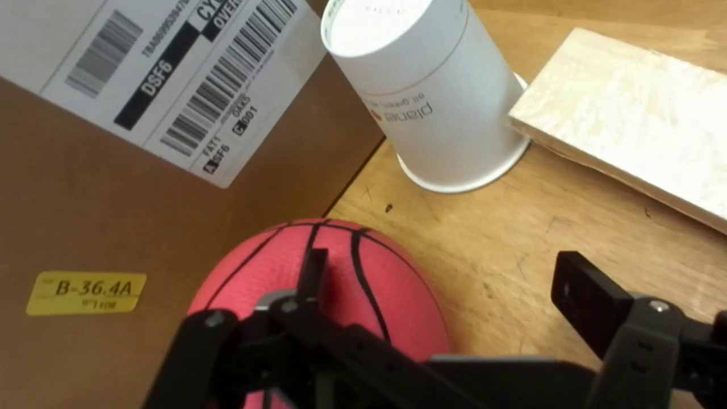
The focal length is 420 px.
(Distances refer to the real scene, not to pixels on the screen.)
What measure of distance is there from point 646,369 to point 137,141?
0.198 m

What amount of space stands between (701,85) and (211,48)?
0.203 metres

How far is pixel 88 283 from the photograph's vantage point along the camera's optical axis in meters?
0.205

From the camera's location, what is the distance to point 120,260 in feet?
0.687

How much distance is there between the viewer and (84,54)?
6.21 inches

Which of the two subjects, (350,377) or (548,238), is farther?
(548,238)

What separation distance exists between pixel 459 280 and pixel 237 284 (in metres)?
0.122

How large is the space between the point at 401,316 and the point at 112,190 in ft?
0.464

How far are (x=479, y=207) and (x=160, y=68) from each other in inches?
6.80

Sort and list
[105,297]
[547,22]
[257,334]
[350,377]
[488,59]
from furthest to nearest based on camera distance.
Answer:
[547,22], [105,297], [488,59], [257,334], [350,377]

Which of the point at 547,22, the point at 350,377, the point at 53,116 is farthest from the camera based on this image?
the point at 547,22

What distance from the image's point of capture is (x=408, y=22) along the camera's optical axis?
0.163 metres

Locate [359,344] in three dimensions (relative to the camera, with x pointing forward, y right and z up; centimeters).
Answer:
(9.2, -0.1, -3.0)

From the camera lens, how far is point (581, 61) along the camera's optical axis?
0.632 ft

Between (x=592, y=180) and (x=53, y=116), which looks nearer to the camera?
(x=53, y=116)

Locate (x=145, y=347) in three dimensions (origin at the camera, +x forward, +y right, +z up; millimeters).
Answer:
(249, -131, -84)

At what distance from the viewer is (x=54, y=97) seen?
15.9 centimetres

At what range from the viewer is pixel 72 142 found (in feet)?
0.558

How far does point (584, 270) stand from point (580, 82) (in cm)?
9.6

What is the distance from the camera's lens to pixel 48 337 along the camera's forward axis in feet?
0.679

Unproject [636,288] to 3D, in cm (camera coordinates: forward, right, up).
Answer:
(18.2, 11.8, -3.5)

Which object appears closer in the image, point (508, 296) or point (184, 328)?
point (184, 328)

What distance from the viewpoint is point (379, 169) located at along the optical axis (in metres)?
0.283
